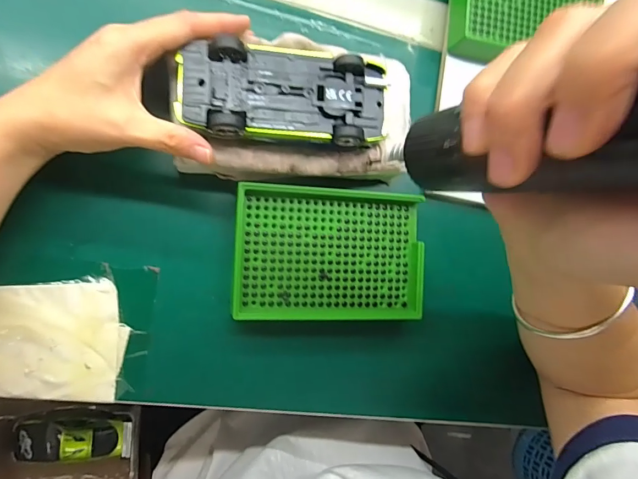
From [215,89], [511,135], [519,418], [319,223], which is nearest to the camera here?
[511,135]

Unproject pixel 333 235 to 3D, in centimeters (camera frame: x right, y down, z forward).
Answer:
(0.9, -0.3, 27.7)

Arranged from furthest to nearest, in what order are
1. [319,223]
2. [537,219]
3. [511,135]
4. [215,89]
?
[319,223] > [215,89] > [537,219] > [511,135]

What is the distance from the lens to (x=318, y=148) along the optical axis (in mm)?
254

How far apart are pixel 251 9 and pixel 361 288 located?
0.721 feet

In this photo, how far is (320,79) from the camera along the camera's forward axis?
0.23 metres

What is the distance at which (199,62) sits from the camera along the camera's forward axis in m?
0.21

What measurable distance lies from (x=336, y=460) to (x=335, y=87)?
0.31 metres

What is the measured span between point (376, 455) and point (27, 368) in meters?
0.30

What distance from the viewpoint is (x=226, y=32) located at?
221 mm

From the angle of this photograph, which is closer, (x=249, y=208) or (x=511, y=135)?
(x=511, y=135)

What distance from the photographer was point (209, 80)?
215 mm

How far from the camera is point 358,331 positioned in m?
0.31

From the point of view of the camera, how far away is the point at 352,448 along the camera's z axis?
13.96 inches

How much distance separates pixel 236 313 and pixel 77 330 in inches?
4.04

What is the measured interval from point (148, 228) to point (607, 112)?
242 mm

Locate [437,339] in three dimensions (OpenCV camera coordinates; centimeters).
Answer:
(9.9, 8.4, 33.0)

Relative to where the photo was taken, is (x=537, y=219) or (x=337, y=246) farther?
(x=337, y=246)

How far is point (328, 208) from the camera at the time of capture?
27.7 cm

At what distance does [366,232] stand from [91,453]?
1.348 ft

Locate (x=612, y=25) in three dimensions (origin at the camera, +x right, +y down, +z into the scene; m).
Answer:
(0.062, -0.046, 0.086)

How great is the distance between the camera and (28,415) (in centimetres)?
42.1
